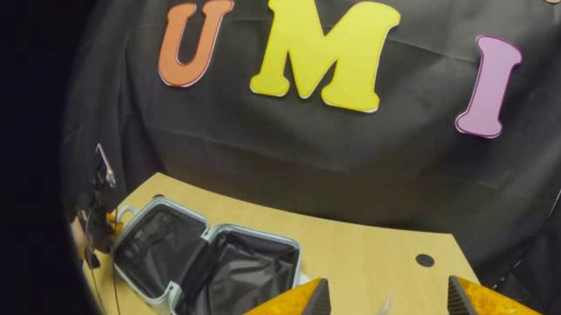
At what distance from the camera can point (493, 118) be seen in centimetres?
60.8

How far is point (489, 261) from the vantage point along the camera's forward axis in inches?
30.80

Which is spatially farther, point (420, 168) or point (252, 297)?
point (420, 168)

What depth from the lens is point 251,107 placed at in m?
0.793

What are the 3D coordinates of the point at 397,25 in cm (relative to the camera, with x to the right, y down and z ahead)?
(26.5, -39.4, 61.6)

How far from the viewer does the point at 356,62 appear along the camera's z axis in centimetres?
67.4

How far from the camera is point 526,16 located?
489 mm

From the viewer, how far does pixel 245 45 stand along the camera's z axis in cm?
75.1

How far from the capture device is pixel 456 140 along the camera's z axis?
0.657m

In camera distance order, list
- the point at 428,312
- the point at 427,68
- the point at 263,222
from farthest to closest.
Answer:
1. the point at 263,222
2. the point at 427,68
3. the point at 428,312

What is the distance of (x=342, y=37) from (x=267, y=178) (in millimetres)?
491

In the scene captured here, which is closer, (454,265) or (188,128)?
(454,265)

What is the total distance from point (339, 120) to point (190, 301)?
603 millimetres

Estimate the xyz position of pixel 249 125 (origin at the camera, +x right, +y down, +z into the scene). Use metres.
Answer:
(-0.091, -0.102, 0.810)

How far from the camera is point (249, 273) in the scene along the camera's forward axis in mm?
575

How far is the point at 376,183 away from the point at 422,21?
52.9cm

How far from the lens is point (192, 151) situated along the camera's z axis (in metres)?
0.906

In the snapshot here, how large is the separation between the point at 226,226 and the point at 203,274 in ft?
0.503

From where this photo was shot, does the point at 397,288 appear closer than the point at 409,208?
Yes

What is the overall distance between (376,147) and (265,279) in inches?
18.24

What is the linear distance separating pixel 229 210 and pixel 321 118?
1.340 ft

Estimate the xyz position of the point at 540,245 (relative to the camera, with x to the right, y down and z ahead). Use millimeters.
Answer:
(943, 374, 680)

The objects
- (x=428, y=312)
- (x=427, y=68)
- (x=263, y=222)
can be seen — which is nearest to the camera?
(x=428, y=312)
